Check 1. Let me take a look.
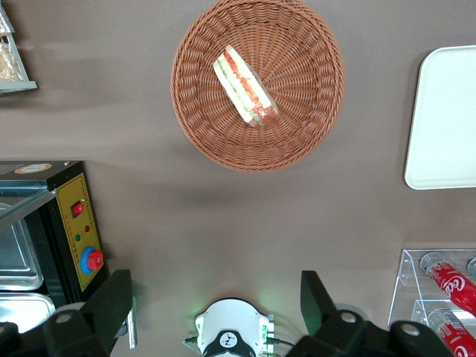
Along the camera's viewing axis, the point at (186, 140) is 58 cm out.
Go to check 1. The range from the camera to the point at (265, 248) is 67 cm.
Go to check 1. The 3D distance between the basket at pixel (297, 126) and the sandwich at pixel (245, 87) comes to 15 cm.
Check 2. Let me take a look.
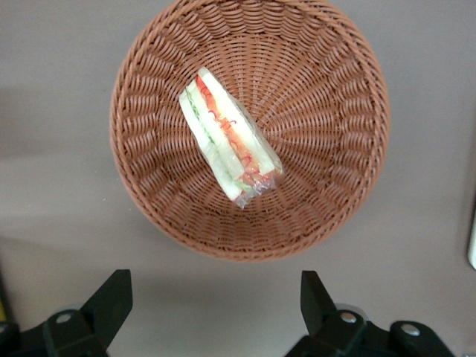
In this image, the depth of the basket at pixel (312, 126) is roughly 34 cm.
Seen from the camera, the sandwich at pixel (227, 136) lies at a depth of 25 cm.
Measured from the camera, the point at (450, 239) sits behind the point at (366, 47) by 12 cm.
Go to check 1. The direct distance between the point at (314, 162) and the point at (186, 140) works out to 26 cm.
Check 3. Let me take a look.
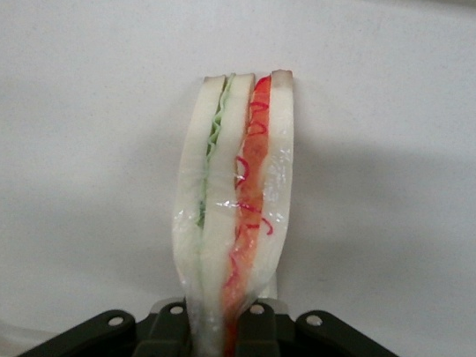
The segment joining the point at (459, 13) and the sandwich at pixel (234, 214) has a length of 16 cm.
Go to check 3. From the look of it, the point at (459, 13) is 17 cm from the camera.
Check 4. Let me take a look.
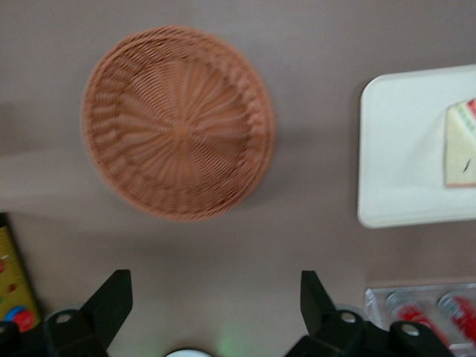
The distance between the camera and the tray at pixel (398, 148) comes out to 49 cm.
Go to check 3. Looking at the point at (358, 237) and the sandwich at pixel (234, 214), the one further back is the point at (358, 237).
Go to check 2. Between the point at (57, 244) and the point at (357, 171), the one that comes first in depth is the point at (357, 171).
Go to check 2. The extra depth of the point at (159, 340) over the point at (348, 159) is 12 cm.
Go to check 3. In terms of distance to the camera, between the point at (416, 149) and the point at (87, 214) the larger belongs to the point at (87, 214).
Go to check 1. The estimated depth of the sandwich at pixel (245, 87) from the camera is 44 cm.
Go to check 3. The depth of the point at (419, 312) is 22 cm.
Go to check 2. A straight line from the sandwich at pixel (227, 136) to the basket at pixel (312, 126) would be 13 cm long.
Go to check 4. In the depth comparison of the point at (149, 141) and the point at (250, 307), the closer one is the point at (149, 141).
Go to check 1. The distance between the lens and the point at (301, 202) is 62 cm.
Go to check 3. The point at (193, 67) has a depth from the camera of 19 cm.
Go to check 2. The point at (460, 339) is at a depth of 44 cm.
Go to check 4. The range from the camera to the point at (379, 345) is 10 cm.
